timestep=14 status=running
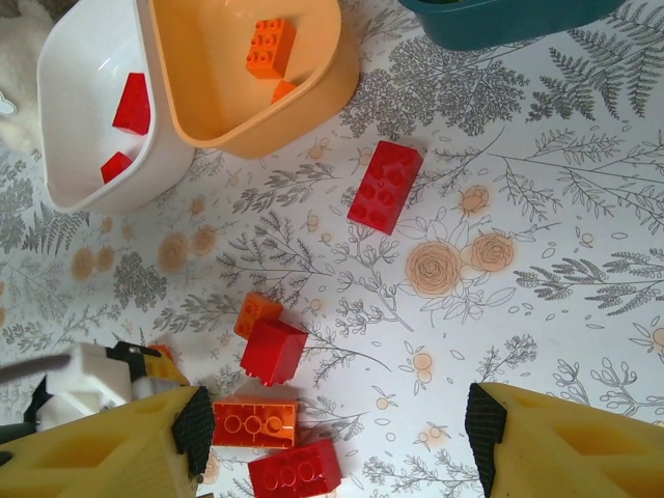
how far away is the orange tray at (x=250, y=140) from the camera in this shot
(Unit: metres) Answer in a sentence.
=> It's 0.322 m away.
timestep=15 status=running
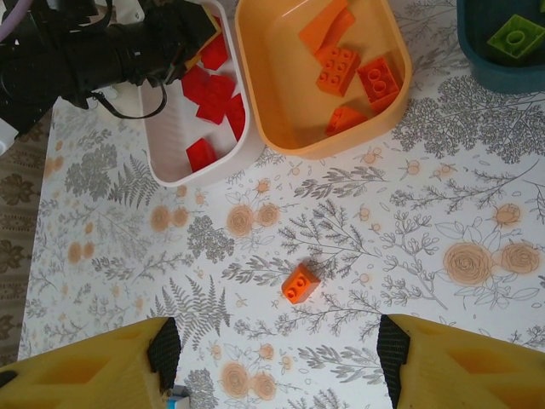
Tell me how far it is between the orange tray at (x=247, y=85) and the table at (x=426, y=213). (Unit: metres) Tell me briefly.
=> Just about 0.243 m.
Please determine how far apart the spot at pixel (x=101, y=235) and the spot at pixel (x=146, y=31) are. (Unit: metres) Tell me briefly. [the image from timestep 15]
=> Around 0.352 m.
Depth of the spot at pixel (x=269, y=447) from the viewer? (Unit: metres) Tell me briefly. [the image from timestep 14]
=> 0.296 m or so.
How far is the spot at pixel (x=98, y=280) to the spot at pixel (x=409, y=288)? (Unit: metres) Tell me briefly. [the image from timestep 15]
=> Around 0.485 m, point to point.
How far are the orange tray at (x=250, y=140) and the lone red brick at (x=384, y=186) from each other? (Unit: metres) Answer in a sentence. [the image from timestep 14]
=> I get 0.114 m.
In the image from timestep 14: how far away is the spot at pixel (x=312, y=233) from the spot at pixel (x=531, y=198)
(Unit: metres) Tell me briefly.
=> Looks like 0.166 m.
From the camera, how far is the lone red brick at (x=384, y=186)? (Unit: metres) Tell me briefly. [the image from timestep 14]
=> 0.295 m.
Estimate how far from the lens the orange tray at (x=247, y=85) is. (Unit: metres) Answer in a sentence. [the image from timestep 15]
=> I'd estimate 0.390 m.
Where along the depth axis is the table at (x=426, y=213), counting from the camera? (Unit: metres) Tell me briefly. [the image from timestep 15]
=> 0.331 m, roughly.
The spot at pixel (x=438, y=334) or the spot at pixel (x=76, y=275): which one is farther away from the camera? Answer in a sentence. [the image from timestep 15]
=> The spot at pixel (x=76, y=275) is deeper.
